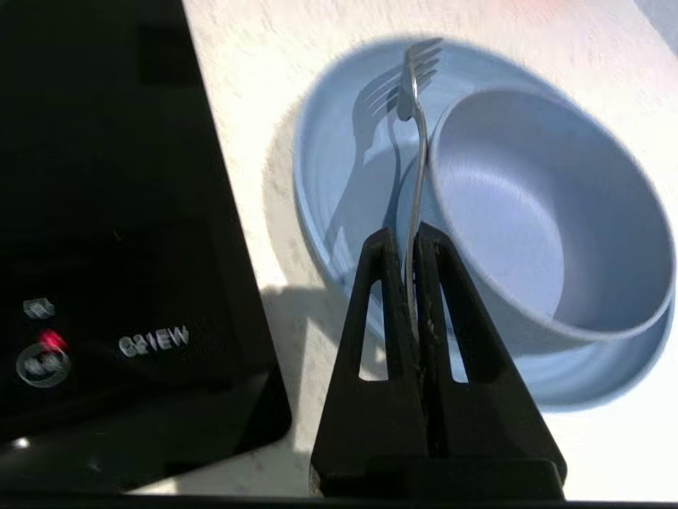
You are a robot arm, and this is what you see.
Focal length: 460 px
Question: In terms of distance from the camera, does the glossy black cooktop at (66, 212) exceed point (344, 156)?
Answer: No.

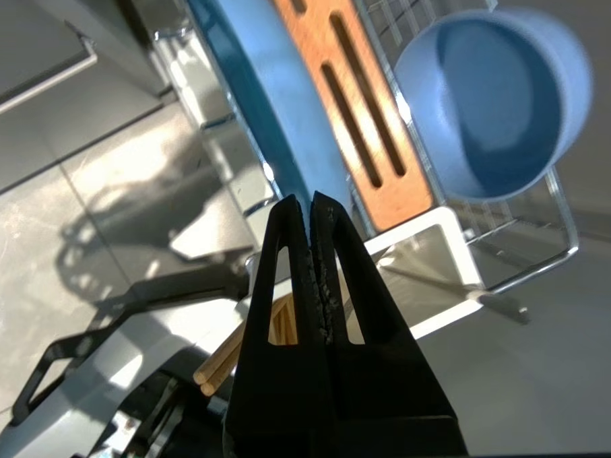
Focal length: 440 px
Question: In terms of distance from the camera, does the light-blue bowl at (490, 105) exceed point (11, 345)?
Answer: No.

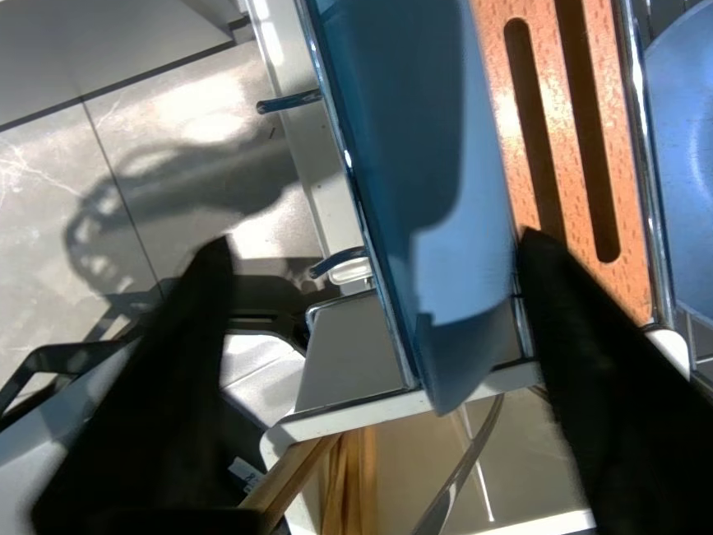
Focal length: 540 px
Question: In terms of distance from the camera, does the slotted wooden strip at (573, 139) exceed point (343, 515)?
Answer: No.

